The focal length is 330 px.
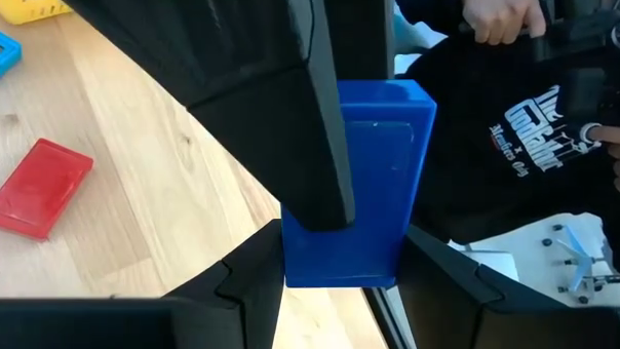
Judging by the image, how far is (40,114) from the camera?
0.783 ft

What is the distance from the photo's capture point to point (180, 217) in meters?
0.275

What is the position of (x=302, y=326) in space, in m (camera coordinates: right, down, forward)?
(-0.007, 0.143, 0.310)

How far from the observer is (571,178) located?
484 millimetres

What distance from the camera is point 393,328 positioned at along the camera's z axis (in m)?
0.377

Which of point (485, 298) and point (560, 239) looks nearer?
point (485, 298)

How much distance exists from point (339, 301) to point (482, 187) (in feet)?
1.165

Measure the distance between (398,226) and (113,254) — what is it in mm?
228

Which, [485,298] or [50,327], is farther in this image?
[485,298]

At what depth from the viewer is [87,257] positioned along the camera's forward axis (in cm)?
22.8

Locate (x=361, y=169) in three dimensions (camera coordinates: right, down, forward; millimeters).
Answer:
(12, -1, 78)

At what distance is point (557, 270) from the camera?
6.017ft

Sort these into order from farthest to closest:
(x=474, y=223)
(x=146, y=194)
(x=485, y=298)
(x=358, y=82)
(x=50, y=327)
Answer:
(x=474, y=223), (x=146, y=194), (x=358, y=82), (x=485, y=298), (x=50, y=327)

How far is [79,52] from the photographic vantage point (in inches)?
10.58

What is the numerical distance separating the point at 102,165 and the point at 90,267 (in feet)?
0.249

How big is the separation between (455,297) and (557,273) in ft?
7.456

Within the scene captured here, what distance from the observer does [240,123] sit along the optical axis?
62 mm
